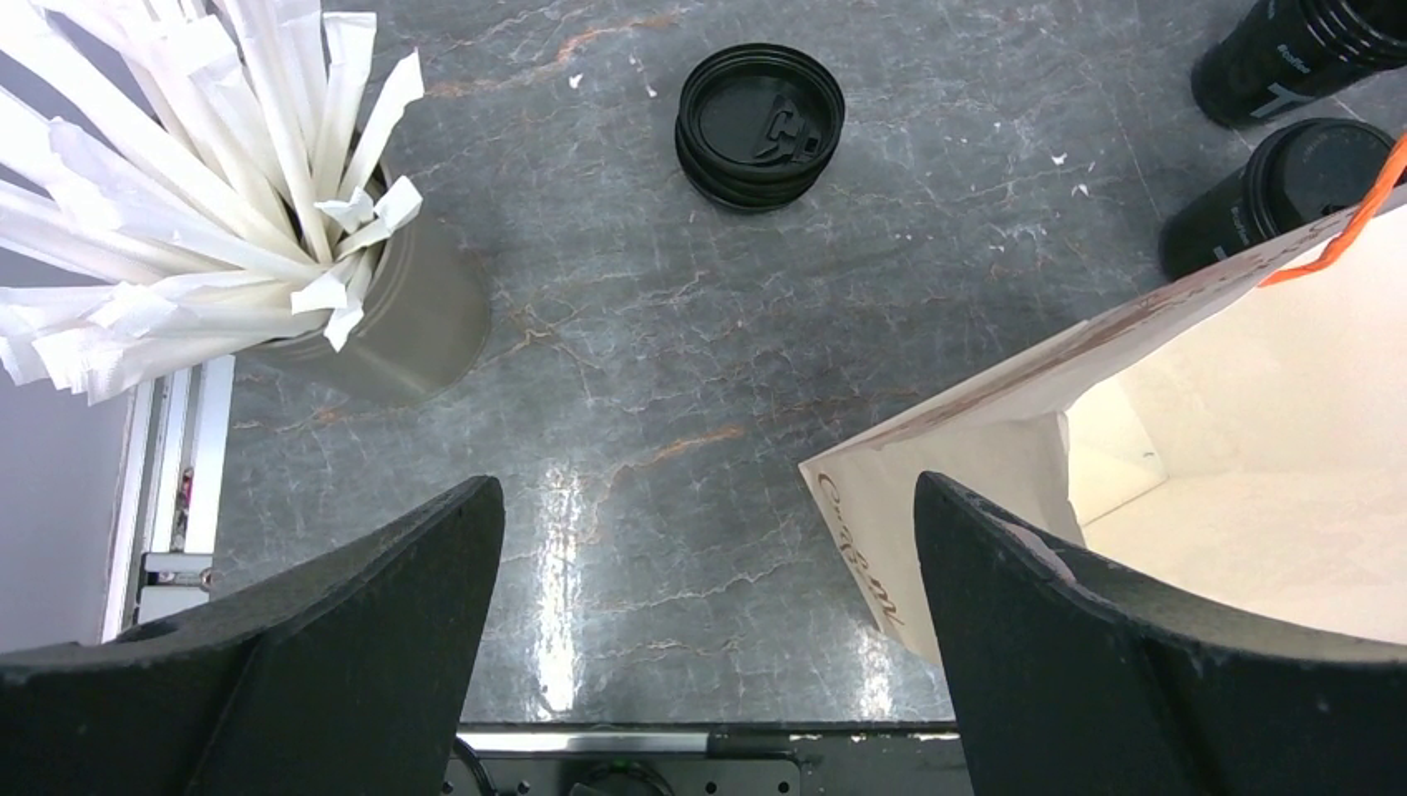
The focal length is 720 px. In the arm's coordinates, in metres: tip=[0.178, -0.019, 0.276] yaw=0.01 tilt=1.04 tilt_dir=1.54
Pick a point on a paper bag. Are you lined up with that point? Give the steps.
Paper bag: pixel (1185, 435)
Spot straight below the gripper: (674, 504)
Error right in the picture ≈ 0.291 m
Error up in the picture ≈ 0.037 m
Picture right, in the arm's axes = (cos(yaw), sin(yaw)) = (cos(0.01), sin(0.01)) = (1.000, 0.010)
Picture up, in the arm's axes = (-sin(yaw), cos(yaw)) = (-0.010, 1.000)
Move = error right × picture right + error up × picture up = 0.291 × (1.000, 0.010) + 0.037 × (-0.010, 1.000) = (0.291, 0.040) m
Goal = tip + move = (0.178, -0.019) + (0.291, 0.040) = (0.469, 0.021) m
Length of the move = √(0.291² + 0.040²) = 0.294 m
Lined up (within 0.02 m)? 0.294 ≥ 0.02, so no
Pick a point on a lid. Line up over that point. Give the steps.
Lid: pixel (759, 100)
Spot straight below the gripper: (674, 504)
Error right in the picture ≈ 0.047 m
Error up in the picture ≈ 0.232 m
Picture right, in the arm's axes = (cos(yaw), sin(yaw)) = (cos(0.01), sin(0.01)) = (1.000, 0.010)
Picture up, in the arm's axes = (-sin(yaw), cos(yaw)) = (-0.010, 1.000)
Move = error right × picture right + error up × picture up = 0.047 × (1.000, 0.010) + 0.232 × (-0.010, 1.000) = (0.045, 0.232) m
Goal = tip + move = (0.178, -0.019) + (0.045, 0.232) = (0.223, 0.213) m
Length of the move = √(0.045² + 0.232²) = 0.236 m
Lined up before the move (within 0.02 m)? 0.236 ≥ 0.02, so no
